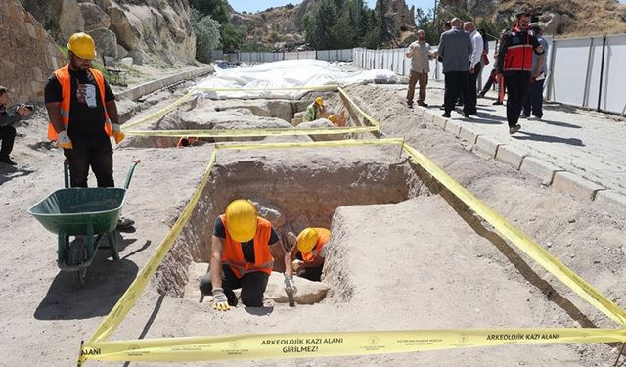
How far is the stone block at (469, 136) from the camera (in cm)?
836.7
